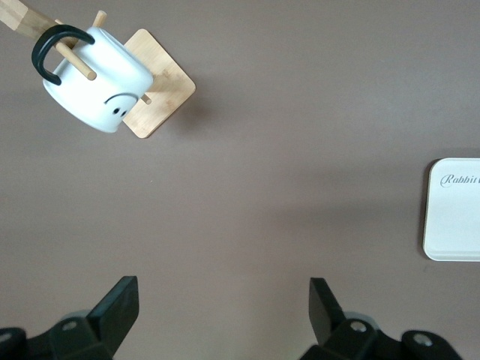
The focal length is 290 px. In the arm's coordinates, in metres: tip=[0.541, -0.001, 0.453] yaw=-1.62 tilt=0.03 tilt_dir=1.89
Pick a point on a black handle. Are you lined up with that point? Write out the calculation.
Black handle: at (58, 31)
Spot straight below the gripper: (244, 191)
Error right in the picture ≈ -0.175 m
Error up in the picture ≈ 0.203 m
Picture right, in the arm's axes = (cos(yaw), sin(yaw)) = (cos(-1.62), sin(-1.62)) = (-0.049, -0.999)
Picture up, in the arm's axes = (-sin(yaw), cos(yaw)) = (0.999, -0.049)
Move = error right × picture right + error up × picture up = -0.175 × (-0.049, -0.999) + 0.203 × (0.999, -0.049) = (0.211, 0.165) m
Goal = tip + move = (0.541, -0.001) + (0.211, 0.165) = (0.752, 0.164) m
Distance to move = √(0.211² + 0.165²) = 0.268 m
Lined up (within 0.02 m)? 0.268 ≥ 0.02, so no
